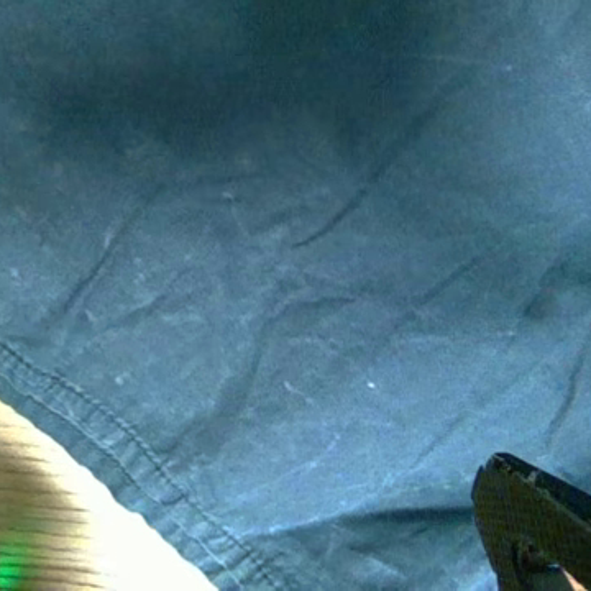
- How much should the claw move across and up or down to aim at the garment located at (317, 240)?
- Right by 31 millimeters and up by 10 millimeters
